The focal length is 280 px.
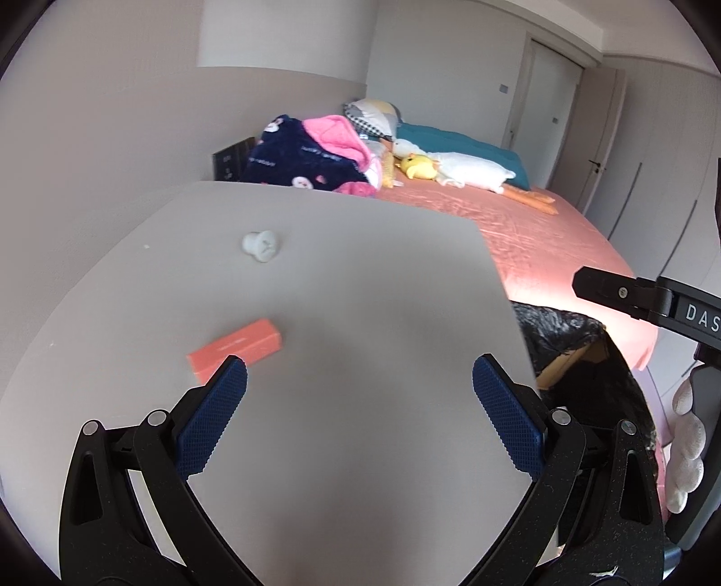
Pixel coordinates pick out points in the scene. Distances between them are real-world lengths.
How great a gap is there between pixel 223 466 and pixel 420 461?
12.1 centimetres

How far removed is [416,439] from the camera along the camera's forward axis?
0.518ft

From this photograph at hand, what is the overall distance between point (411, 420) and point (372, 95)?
2.95 m

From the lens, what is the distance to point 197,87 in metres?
0.31

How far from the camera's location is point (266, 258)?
0.27 meters

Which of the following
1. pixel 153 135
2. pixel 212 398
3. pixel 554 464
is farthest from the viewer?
pixel 153 135

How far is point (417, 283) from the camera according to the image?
27.7 centimetres

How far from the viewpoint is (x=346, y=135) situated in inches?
20.85

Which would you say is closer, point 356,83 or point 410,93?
point 356,83

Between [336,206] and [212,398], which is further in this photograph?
[336,206]

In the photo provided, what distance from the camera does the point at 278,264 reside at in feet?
0.89

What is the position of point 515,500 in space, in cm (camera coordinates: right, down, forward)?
(10.2, 14.2, 12.2)

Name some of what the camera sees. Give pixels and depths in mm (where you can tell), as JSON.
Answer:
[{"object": "white cap", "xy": [262, 244], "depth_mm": 257}, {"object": "coral-pink box", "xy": [235, 350]}]

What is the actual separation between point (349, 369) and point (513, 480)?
0.479 feet

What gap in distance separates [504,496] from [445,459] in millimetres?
53

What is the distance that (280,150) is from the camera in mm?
512

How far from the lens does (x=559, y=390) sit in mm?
487

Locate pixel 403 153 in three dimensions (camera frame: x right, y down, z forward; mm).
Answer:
(244, -785, 1491)
